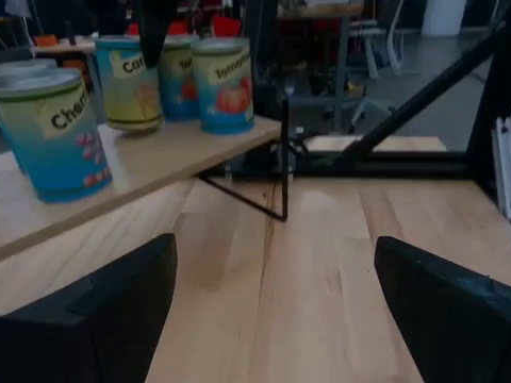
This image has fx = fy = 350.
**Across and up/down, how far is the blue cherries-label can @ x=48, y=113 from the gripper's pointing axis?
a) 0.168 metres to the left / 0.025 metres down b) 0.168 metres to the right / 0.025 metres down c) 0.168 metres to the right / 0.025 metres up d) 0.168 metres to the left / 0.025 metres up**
d

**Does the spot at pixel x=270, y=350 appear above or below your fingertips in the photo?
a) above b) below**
b

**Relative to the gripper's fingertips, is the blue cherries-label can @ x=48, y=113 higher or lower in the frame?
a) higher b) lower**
a

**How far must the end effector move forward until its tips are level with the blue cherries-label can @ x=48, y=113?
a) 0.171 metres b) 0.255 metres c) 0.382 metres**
a

